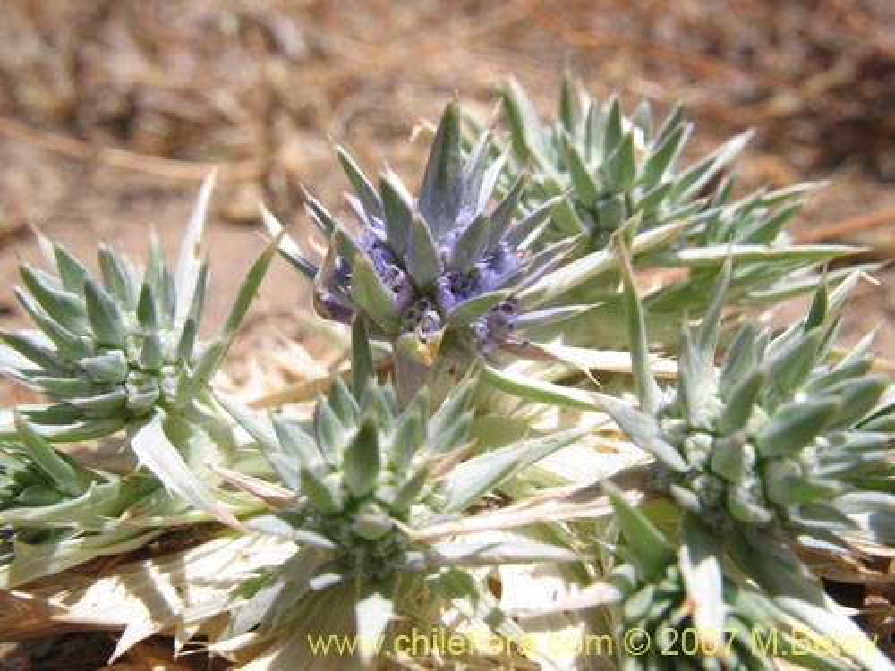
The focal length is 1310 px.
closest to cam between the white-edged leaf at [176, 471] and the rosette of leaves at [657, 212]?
white-edged leaf

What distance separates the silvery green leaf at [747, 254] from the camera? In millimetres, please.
127

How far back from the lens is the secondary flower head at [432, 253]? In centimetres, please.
10.8

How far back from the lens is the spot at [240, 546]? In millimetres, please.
121

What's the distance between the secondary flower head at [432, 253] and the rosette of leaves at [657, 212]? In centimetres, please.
3.4

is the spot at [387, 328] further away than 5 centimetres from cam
Yes

